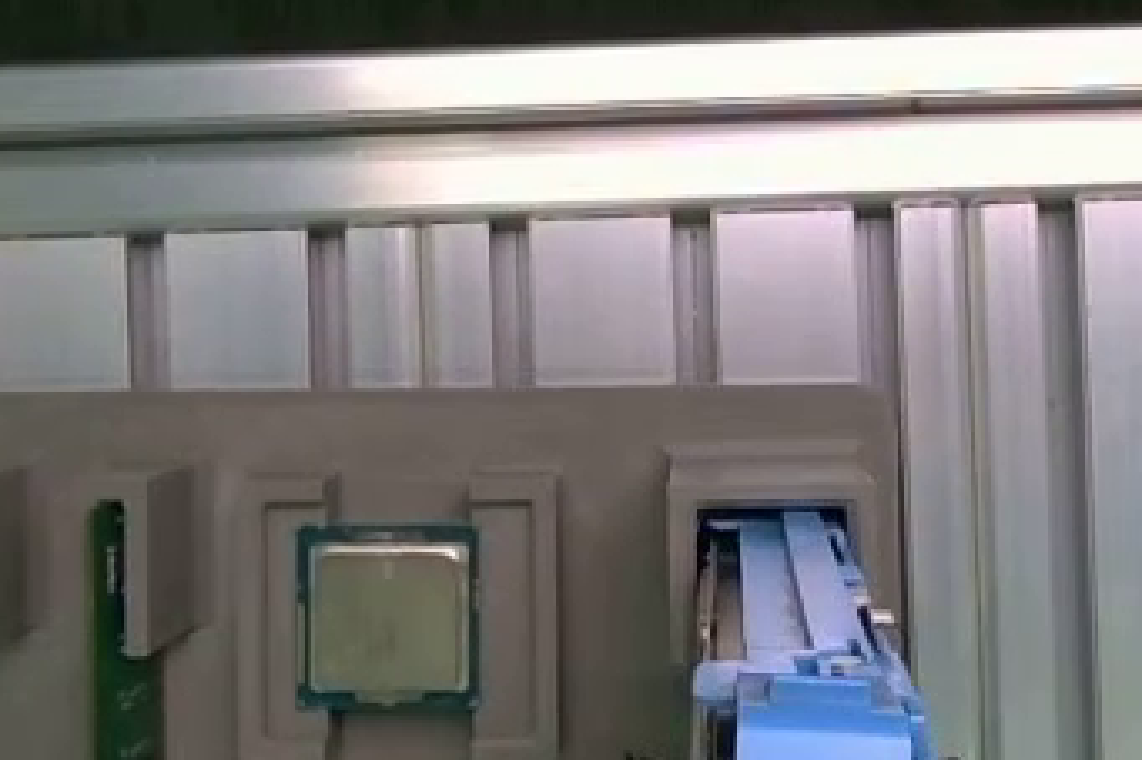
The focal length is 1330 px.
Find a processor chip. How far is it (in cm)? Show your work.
Pixel: (383, 590)
Opposite edges: (386, 530), (386, 708)
Size in pixels = 708 - 530 = 178 px
Real size ≈ 3.6 cm
Distance from the camera = focal length · real size / size in pixels = 1330 · 3.6 / 178 = 26.9 cm
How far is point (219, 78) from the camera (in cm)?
28.7
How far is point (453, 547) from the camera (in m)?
0.268
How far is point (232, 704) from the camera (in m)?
0.278
